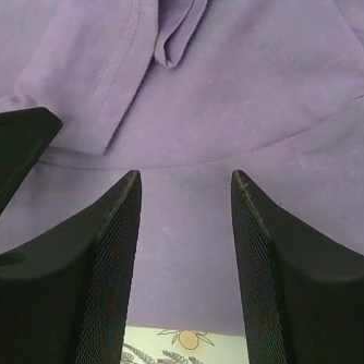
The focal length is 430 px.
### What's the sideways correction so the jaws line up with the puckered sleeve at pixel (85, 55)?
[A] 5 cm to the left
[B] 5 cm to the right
[A] 5 cm to the left

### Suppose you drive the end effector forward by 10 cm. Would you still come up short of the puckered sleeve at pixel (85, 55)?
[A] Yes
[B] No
[B] No

